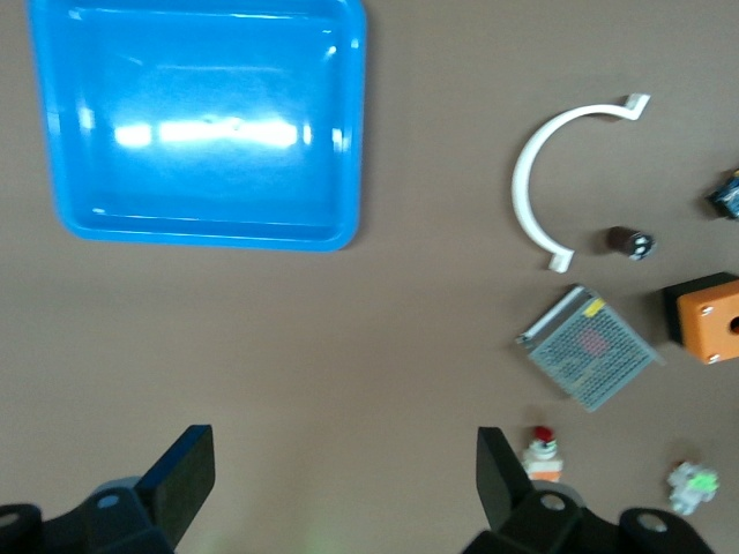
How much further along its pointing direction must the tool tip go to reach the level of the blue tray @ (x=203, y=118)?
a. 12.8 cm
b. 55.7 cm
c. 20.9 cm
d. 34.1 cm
d
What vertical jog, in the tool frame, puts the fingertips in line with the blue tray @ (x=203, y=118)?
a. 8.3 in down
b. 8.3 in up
b
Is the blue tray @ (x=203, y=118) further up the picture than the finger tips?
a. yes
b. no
a
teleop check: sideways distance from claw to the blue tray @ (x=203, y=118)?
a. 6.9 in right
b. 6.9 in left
b
